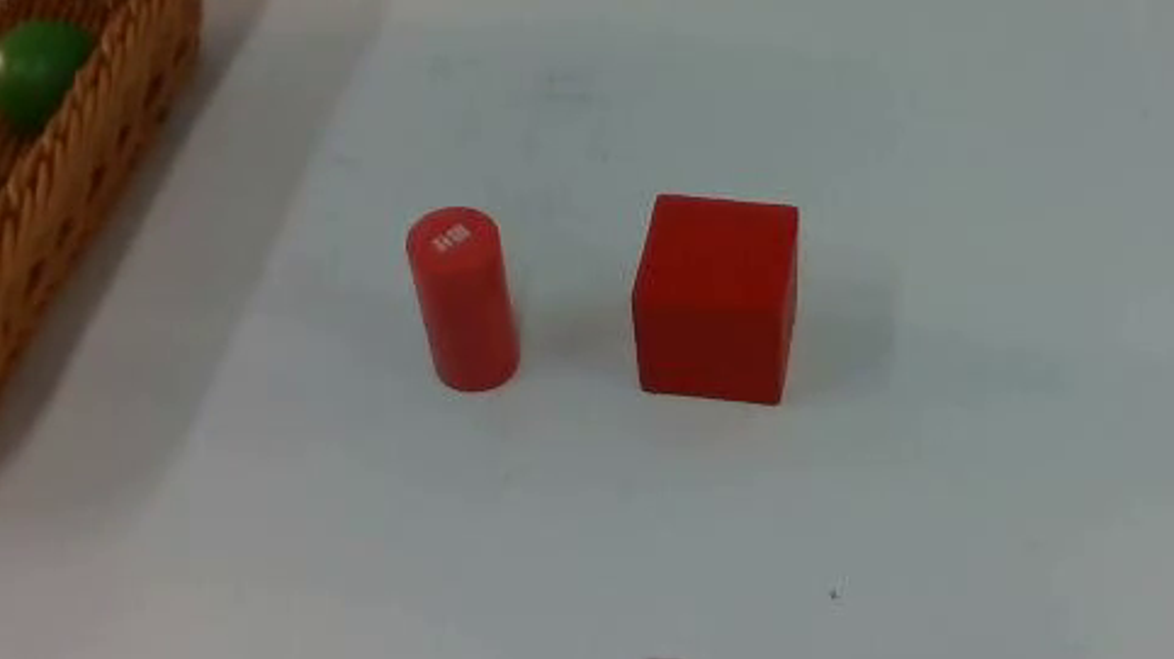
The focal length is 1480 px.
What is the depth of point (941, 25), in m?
0.63
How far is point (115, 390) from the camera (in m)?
0.50
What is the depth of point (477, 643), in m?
0.43
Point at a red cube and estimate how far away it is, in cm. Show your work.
Pixel: (715, 268)
Edge pixels: (705, 395), (723, 199)
Size in the image = √((723 − 705)² + (395 − 199)²) = 197 px
True size ≈ 6.5 cm
Distance = focal length × true size / size in the image = 1480 × 6.5 / 197 = 48.8 cm
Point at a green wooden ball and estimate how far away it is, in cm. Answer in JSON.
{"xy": [40, 54], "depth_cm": 53.3}
